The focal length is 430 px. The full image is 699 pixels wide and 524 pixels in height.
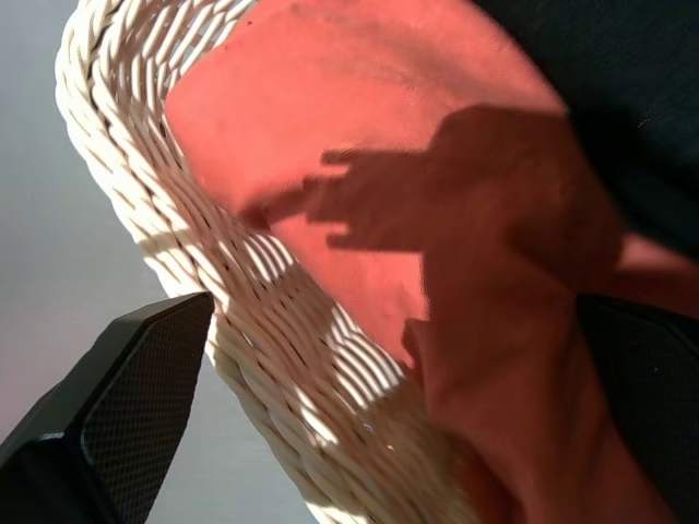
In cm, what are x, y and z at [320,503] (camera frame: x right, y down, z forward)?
(-0.7, 6.0, 10.7)

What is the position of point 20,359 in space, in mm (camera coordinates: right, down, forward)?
(-607, 175, 786)

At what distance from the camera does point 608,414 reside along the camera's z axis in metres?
0.096

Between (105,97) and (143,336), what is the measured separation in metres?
0.093

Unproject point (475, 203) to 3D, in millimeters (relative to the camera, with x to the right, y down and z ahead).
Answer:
(32, -15, 106)

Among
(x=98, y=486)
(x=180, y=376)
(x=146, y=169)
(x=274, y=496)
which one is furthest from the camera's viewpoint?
(x=274, y=496)

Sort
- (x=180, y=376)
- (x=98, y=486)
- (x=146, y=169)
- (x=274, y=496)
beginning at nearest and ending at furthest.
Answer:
(x=98, y=486), (x=180, y=376), (x=146, y=169), (x=274, y=496)

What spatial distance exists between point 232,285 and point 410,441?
0.072 metres

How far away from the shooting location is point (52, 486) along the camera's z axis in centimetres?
6.2

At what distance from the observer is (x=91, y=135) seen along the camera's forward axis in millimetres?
129

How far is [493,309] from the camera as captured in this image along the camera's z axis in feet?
0.331

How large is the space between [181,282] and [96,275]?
680mm

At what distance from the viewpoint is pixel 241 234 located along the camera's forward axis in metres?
0.150

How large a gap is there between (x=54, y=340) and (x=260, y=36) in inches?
32.21

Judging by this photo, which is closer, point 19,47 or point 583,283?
point 583,283

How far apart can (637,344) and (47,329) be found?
897mm

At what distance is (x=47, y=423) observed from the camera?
0.203 ft

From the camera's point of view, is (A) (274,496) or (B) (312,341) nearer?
(B) (312,341)

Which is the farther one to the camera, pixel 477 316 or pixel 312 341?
pixel 312 341

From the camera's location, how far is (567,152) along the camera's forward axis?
0.109 meters

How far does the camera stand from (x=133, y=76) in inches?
5.40

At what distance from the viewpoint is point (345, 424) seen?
0.124 metres

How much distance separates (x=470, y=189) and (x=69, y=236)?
799mm
